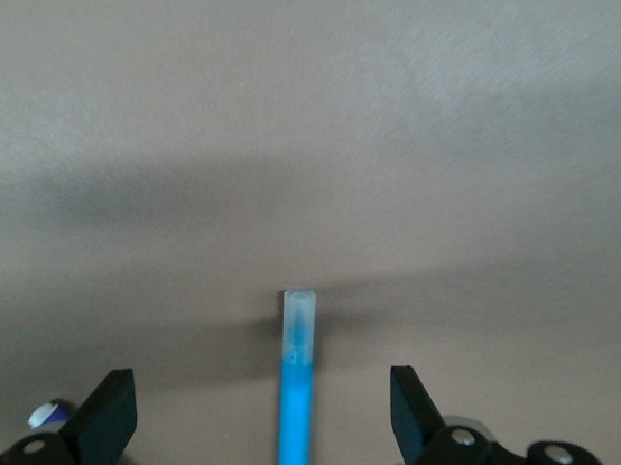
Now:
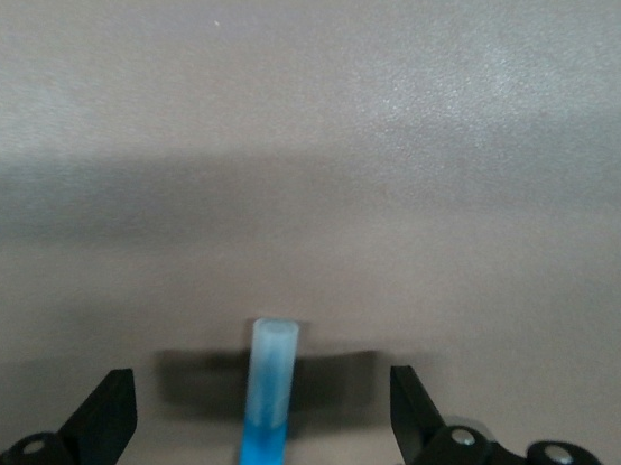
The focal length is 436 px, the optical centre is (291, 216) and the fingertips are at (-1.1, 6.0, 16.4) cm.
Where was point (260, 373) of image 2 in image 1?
[290, 329]
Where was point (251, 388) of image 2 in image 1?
[285, 341]
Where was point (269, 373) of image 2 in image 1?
[297, 329]
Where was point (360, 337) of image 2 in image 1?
[370, 299]
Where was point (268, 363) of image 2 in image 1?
[295, 321]
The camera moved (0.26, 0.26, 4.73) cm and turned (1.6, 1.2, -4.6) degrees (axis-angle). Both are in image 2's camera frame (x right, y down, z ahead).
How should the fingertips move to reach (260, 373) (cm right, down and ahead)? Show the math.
Match in image 1: (290, 329)
Lens distortion: small
Without the rotation = (290, 329) rotated by (-1.6, -1.2, 4.6) degrees = (271, 341)
Disparity in y = 341 - 373 = -32 px
Pixels from centre = 341 - 216 = 125 px
Depth = (focal length * move down - pixels from centre * move ahead) / disparity = (436 * 0.26 - 125 * 4.73) / (-32) = (113.36 - 591.25) / (-32) = -477.89 / (-32) = 14.9 cm
Right of the camera = (x - centre x) * depth / focal length = (260 - 291) * 14.9 / 436 = -1.1 cm
Down from the camera = (y - centre y) * depth / focal length = (373 - 216) * 14.9 / 436 = 5.4 cm
Offset = (right, down, depth) - fingertips = (-1.1, 5.4, 14.9) - (-1.1, 6.0, 16.4) = (0.0, -0.6, -1.5) cm
Would the fingertips close on that exact spot? yes
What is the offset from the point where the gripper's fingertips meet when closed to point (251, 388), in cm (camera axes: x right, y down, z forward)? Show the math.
Match in image 1: (285, 341)
Lens distortion: small
Without the rotation = (285, 341) rotated by (-1.6, -1.2, 4.6) degrees = (265, 353)
Disparity in y = 353 - 388 = -35 px
Pixels from centre = 353 - 216 = 137 px
Depth = (focal length * move down - pixels from centre * move ahead) / disparity = (436 * 0.26 - 137 * 4.73) / (-35) = (113.36 - 648.01) / (-35) = -534.65 / (-35) = 15.3 cm
Right of the camera = (x - centre x) * depth / focal length = (251 - 291) * 15.3 / 436 = -1.4 cm
Down from the camera = (y - centre y) * depth / focal length = (388 - 216) * 15.3 / 436 = 6.0 cm
Offset = (right, down, depth) - fingertips = (-1.4, 6.0, 15.3) - (-1.1, 6.0, 16.4) = (-0.3, 0.0, -1.1) cm
Would the fingertips close on that exact spot? yes
